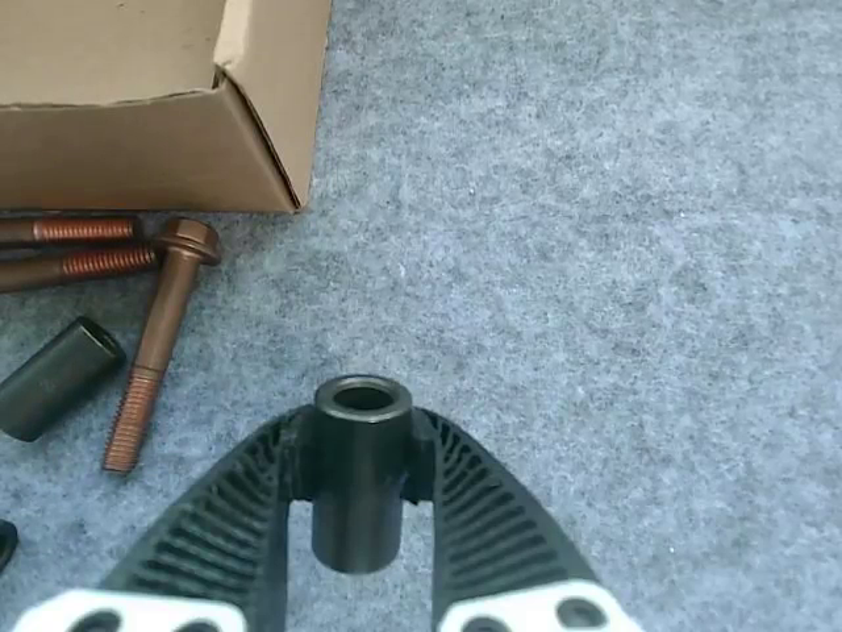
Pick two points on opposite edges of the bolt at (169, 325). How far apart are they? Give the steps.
Real size: about 6.9 cm
Opposite edges: (137, 460), (194, 221)
Size in pixels = sqrt((194 - 137)^2 + (460 - 221)^2) = 246 px
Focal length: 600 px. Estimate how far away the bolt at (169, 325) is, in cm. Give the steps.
Distance from the camera = focal length * real size / size in pixels = 600 * 6.9 / 246 = 16.8 cm
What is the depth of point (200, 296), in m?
0.180
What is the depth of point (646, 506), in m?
0.156
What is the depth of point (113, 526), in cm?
16.1
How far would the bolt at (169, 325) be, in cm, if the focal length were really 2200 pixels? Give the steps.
Distance from the camera = focal length * real size / size in pixels = 2200 * 6.9 / 246 = 61.7 cm
